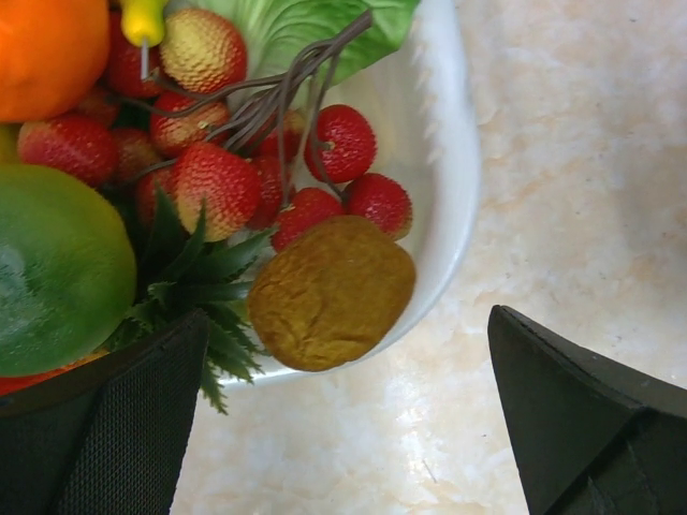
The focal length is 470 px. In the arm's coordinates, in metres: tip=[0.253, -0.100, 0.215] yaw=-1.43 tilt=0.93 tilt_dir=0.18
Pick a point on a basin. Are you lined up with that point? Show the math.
Basin: pixel (452, 182)
Where the gripper would land if lowered vertically: (353, 314)
Error right in the picture ≈ 0.041 m
Error up in the picture ≈ 0.055 m
Picture right, in the arm's axes = (cos(yaw), sin(yaw)) = (cos(-1.43), sin(-1.43)) = (0.140, -0.990)
Picture up, in the arm's axes = (-sin(yaw), cos(yaw)) = (0.990, 0.140)
Move = error right × picture right + error up × picture up = 0.041 × (0.140, -0.990) + 0.055 × (0.990, 0.140) = (0.060, -0.033) m
Target = tip + move = (0.253, -0.100) + (0.060, -0.033) = (0.313, -0.133) m
Length of the move = √(0.060² + (-0.033)²) = 0.068 m
Lined up (within 0.02 m)? 0.068 ≥ 0.02, so no
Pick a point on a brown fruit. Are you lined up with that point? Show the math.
Brown fruit: pixel (331, 292)
Where the gripper would land if lowered vertically: (353, 314)
Error right in the picture ≈ -0.008 m
Error up in the picture ≈ 0.008 m
Picture right, in the arm's axes = (cos(yaw), sin(yaw)) = (cos(-1.43), sin(-1.43)) = (0.140, -0.990)
Picture up, in the arm's axes = (-sin(yaw), cos(yaw)) = (0.990, 0.140)
Move = error right × picture right + error up × picture up = -0.008 × (0.140, -0.990) + 0.008 × (0.990, 0.140) = (0.007, 0.009) m
Target = tip + move = (0.253, -0.100) + (0.007, 0.009) = (0.260, -0.091) m
Length of the move = √(0.007² + 0.009²) = 0.011 m
Lined up (within 0.02 m)? 0.011 < 0.02, so yes
